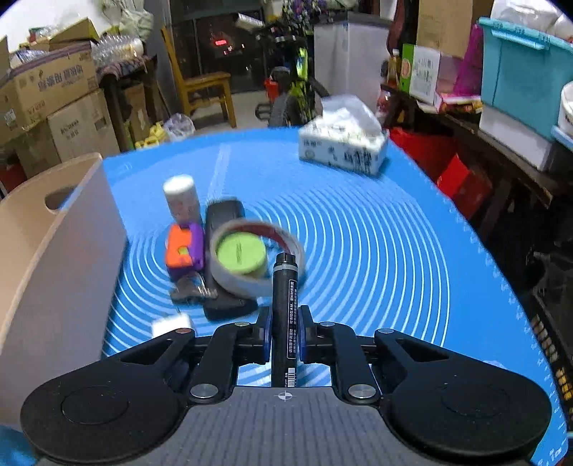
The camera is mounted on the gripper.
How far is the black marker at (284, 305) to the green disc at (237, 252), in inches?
4.9 inches
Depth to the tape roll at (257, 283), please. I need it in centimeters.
22.3 centimeters
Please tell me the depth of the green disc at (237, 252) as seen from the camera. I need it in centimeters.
24.2 centimeters
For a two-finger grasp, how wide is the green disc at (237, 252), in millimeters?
47 millimeters
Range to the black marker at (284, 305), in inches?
5.0 inches
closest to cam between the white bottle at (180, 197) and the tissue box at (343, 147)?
the white bottle
